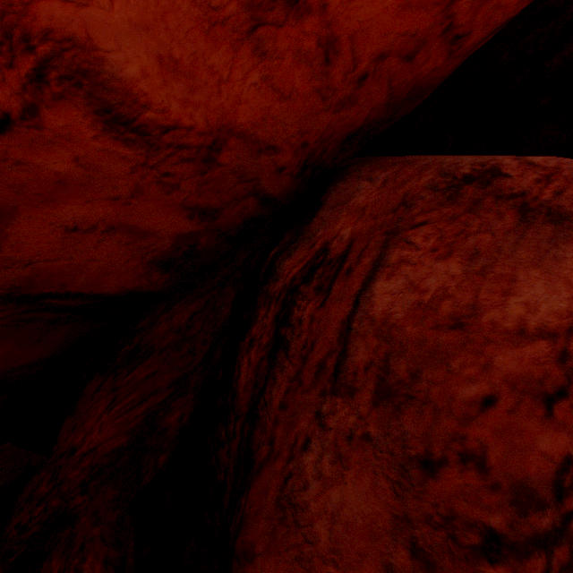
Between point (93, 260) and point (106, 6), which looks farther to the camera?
point (93, 260)

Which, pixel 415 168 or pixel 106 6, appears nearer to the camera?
pixel 106 6

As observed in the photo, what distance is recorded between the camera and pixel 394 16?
2.13 meters

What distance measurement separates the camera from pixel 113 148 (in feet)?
6.52

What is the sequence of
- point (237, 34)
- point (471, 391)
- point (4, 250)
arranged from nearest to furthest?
point (471, 391) → point (237, 34) → point (4, 250)

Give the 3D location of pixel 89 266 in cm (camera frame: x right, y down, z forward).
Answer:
(-184, -19, 267)

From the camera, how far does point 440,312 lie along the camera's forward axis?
1646 millimetres

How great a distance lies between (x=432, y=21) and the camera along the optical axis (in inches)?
89.6

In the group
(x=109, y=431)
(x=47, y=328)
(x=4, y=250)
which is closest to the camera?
(x=4, y=250)

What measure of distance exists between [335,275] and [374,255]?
0.33 meters

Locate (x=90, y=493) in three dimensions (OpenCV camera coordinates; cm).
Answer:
(-167, 177, 245)

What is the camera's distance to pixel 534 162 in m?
2.49

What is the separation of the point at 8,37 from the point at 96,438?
115 inches

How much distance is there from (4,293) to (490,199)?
4195 mm

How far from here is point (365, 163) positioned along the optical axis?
324 centimetres

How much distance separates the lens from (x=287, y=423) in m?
1.69

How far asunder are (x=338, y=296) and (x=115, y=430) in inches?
93.3

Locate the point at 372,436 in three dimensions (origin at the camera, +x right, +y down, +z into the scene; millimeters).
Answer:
(436, 757, 1446)

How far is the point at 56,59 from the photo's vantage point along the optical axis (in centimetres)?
151

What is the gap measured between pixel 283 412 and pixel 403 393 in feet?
2.32

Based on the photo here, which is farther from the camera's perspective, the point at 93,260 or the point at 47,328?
the point at 47,328

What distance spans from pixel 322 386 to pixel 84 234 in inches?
91.8

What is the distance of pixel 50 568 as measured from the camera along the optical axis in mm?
2297
